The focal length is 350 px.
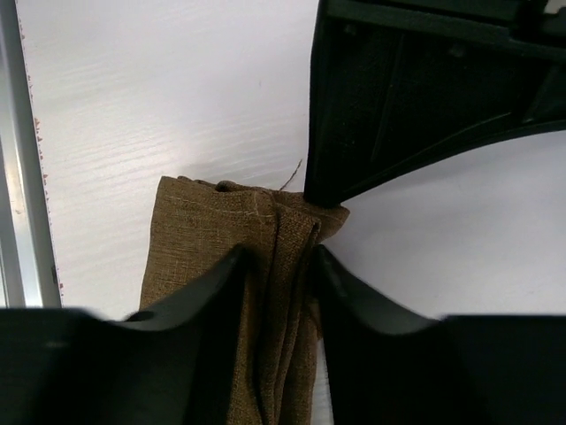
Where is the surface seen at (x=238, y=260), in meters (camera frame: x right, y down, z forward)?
(-0.017, 0.018, 0.126)

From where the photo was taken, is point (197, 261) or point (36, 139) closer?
point (197, 261)

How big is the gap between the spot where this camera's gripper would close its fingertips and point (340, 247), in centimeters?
4.2

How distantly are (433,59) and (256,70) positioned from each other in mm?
118

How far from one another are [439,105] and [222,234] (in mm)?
94

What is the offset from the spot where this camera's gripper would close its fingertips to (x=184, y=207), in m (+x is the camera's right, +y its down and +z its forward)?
(-0.042, -0.020, 0.006)

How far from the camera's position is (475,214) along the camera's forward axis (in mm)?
177

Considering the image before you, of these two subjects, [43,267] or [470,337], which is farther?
[43,267]

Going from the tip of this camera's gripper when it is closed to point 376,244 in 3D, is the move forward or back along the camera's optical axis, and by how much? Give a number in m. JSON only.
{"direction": "forward", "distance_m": 0.027}

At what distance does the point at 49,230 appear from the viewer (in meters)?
0.185

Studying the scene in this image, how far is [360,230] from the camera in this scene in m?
0.178

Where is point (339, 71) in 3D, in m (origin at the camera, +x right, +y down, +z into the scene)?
(0.017, -0.044, 0.108)

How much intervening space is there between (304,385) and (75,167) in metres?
0.164

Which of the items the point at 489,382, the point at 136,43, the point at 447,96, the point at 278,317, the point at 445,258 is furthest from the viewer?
the point at 136,43

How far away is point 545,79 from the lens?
86 mm

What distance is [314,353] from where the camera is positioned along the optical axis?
6.13 inches

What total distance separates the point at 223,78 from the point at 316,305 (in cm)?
13.1

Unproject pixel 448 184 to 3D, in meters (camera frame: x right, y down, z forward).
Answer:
(0.086, -0.014, 0.179)

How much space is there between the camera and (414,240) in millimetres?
176

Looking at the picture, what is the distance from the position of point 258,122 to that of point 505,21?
0.127 metres

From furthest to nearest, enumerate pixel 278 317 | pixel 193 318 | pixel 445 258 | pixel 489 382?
pixel 445 258, pixel 278 317, pixel 193 318, pixel 489 382

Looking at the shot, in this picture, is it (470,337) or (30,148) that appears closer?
(470,337)

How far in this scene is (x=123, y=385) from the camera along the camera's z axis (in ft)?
0.152

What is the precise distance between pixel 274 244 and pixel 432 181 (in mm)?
95

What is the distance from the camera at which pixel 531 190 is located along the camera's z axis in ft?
0.581

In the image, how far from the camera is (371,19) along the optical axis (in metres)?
0.088

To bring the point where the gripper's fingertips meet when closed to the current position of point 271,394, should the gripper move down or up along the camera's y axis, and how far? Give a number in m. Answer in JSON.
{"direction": "down", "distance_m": 0.058}
